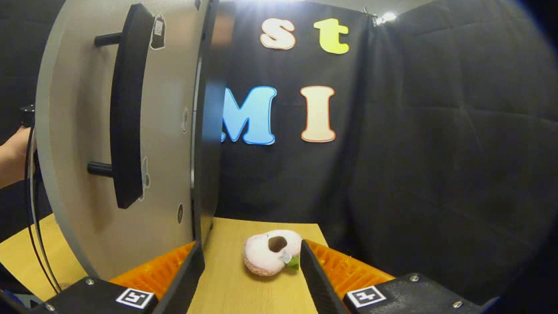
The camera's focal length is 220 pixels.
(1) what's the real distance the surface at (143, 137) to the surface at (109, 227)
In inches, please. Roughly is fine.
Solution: 4 inches
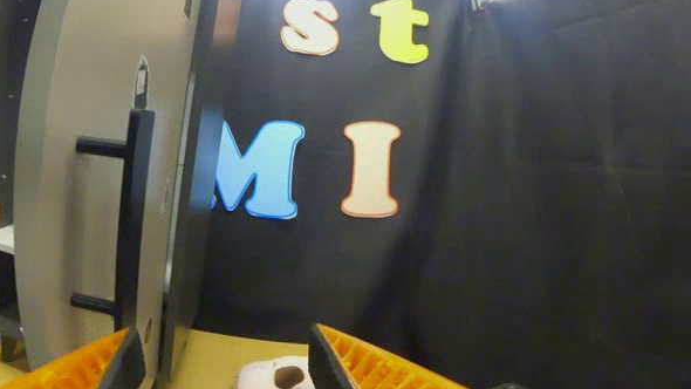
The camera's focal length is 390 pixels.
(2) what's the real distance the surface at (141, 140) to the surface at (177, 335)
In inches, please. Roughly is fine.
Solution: 20 inches
